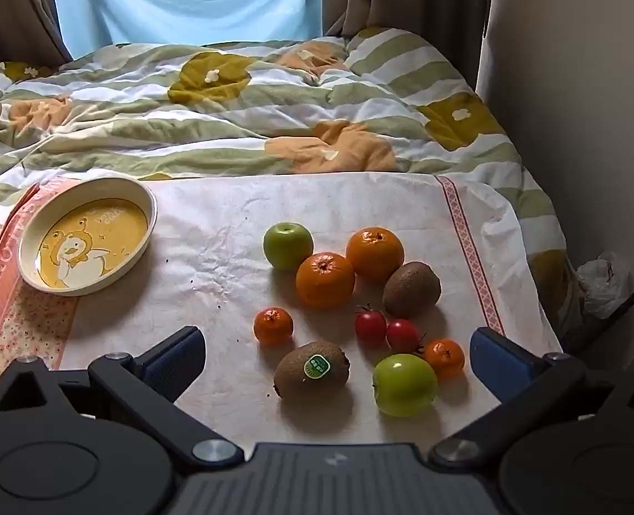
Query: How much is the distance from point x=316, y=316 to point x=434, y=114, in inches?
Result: About 31.8in
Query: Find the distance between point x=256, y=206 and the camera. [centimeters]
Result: About 52.0cm
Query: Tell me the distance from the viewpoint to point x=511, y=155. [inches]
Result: About 31.6in
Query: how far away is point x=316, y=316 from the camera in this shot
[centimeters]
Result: About 41.3cm
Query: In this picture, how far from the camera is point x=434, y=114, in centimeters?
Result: About 101.8cm
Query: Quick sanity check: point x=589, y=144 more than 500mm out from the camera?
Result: Yes
